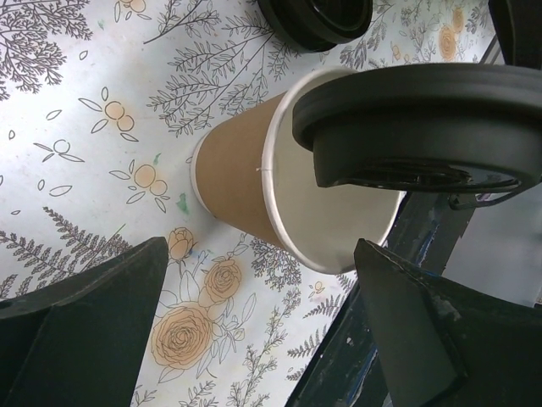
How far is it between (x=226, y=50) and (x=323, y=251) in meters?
0.140

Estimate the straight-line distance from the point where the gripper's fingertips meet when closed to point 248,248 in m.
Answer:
0.078

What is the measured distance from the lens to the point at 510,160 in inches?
3.29

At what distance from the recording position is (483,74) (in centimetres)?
7.6

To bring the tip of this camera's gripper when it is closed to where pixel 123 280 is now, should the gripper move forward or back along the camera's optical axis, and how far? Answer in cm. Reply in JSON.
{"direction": "back", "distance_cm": 4.5}

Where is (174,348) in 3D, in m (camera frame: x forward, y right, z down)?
(0.198, -0.054, 0.085)

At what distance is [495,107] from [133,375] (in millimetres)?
134

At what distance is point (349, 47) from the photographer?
0.275 metres

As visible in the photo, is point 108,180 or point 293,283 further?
point 293,283

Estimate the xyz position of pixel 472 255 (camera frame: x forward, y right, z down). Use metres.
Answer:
(0.457, 0.290, 0.068)

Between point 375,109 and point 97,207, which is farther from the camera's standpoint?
point 97,207

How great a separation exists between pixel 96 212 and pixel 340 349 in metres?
0.238

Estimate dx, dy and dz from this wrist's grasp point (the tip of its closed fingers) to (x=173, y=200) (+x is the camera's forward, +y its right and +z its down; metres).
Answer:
(0.043, -0.051, -0.021)

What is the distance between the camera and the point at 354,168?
0.099 metres

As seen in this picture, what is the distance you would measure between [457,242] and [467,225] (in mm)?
31

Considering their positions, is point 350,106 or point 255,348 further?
point 255,348

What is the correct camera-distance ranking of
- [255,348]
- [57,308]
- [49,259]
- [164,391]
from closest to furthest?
1. [57,308]
2. [49,259]
3. [164,391]
4. [255,348]

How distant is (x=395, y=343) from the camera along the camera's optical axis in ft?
0.346

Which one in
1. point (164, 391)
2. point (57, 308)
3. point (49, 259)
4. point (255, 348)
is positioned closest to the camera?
point (57, 308)

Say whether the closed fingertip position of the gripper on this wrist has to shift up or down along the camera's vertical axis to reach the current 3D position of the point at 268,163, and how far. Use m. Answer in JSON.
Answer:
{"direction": "up", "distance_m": 0.033}

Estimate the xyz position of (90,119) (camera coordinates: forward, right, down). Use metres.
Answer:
(0.164, -0.086, -0.043)

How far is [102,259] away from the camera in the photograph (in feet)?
0.562

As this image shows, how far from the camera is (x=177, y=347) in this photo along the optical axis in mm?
199

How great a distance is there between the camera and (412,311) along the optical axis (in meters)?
0.093

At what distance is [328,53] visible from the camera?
0.260 meters

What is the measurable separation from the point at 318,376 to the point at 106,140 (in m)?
0.246

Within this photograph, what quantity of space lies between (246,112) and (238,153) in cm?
3.0
